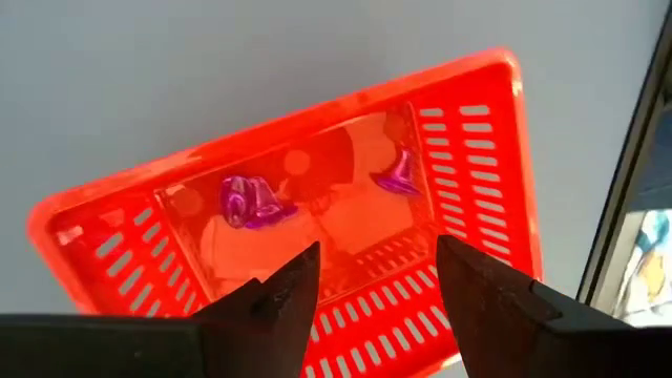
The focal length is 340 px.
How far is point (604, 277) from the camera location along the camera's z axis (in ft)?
0.774

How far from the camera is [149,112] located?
13.5 centimetres

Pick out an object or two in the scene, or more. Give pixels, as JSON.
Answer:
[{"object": "slotted red plastic tray", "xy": [147, 194]}]

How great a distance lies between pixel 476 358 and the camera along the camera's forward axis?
80 millimetres

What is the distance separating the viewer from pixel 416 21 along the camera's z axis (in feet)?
0.518

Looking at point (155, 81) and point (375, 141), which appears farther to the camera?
point (375, 141)

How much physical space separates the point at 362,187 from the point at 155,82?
99 mm

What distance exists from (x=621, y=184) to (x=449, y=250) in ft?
0.649

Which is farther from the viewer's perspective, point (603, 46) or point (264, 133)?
point (603, 46)

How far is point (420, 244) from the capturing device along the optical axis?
18.0cm

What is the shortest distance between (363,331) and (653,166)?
0.726ft

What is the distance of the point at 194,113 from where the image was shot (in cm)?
14.0

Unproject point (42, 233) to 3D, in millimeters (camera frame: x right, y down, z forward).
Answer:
(-72, 10, 82)

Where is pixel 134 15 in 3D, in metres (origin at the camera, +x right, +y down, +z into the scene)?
(-0.077, -0.067, 0.127)

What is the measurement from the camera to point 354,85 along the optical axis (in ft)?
0.514

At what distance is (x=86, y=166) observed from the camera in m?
0.134

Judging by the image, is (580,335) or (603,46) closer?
(580,335)

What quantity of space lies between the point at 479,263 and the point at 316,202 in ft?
0.301
